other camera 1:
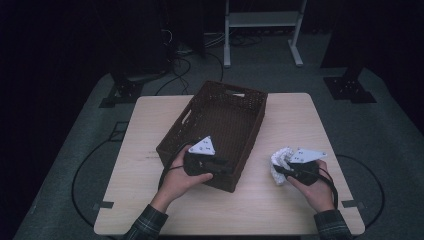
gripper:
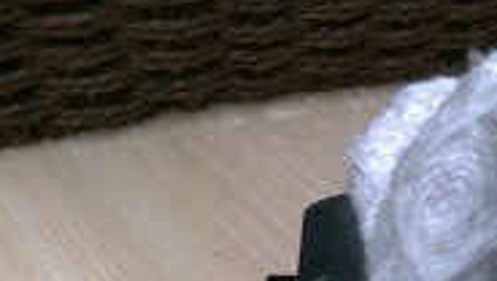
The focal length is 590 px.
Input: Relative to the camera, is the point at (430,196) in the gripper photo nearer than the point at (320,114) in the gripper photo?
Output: yes
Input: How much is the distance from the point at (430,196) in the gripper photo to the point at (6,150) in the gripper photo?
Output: approx. 17.3 cm
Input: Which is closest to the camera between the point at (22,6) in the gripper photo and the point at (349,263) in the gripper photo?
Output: the point at (349,263) in the gripper photo
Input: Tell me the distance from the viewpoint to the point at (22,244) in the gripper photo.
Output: approx. 18.5 cm
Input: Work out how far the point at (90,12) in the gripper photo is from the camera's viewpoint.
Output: approx. 18.4 cm
